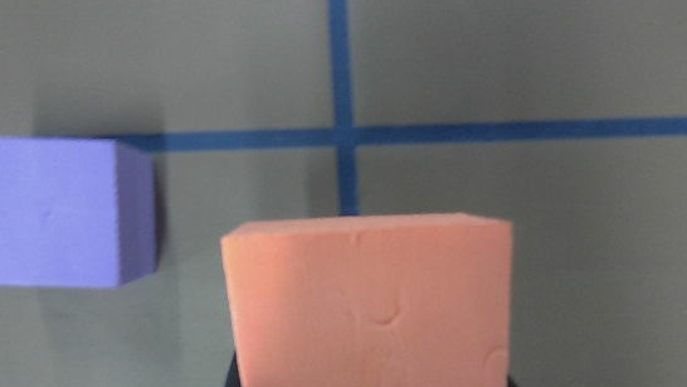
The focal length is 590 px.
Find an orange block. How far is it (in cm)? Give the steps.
Pixel: (369, 320)
Endpoints: (242, 380), (507, 368)
Size in the image = √((507 - 242)² + (380 - 368)²) = 265 px
Real size ≈ 5.6 cm
Distance from the camera = focal length × real size / size in the image = 590 × 5.6 / 265 = 12.5 cm
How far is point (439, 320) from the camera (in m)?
0.124
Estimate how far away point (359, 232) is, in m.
0.122
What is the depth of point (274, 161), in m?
0.298
